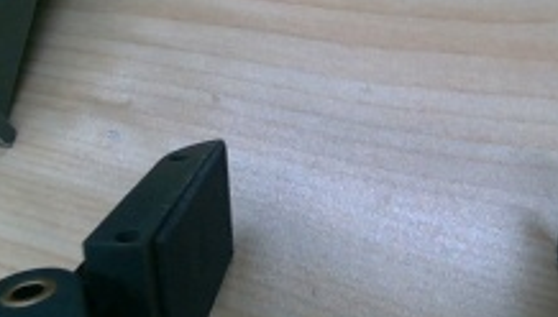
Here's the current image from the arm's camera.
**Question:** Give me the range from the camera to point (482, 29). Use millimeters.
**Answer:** It's roughly 128 mm from the lens.

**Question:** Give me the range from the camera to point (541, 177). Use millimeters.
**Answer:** It's roughly 110 mm from the lens.

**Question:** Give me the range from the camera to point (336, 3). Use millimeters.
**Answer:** It's roughly 136 mm from the lens.

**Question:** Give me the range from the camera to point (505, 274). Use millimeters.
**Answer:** It's roughly 102 mm from the lens.

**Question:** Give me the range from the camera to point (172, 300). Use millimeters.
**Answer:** It's roughly 70 mm from the lens.

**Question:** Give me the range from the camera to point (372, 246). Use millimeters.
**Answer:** It's roughly 107 mm from the lens.

